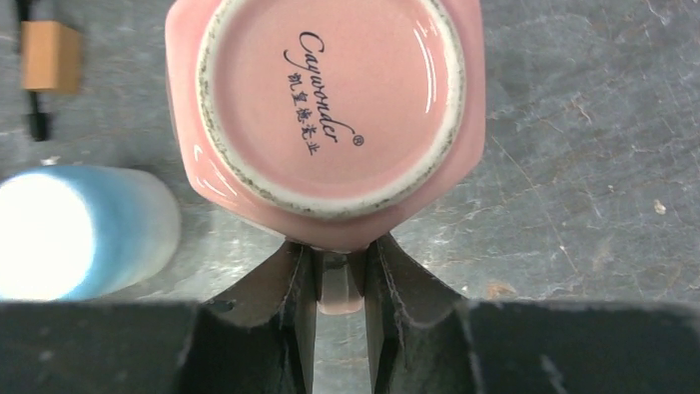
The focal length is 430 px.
If a bug swapped left and right in a detector, which object would it wrongly call the right one, the pink mug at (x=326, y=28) or the wooden block at (x=50, y=39)?
The wooden block.

To slide the pink mug away from the wooden block at (x=50, y=39), which way should I push it, right or left, from the camera's view?
Right.

